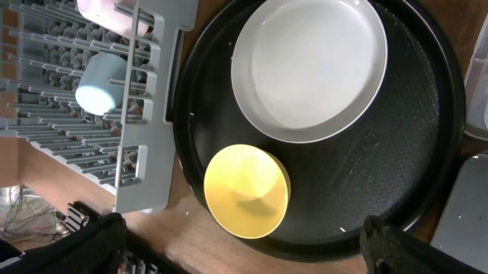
From the end effector fingertips to the yellow bowl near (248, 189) it is 26.8 centimeters.
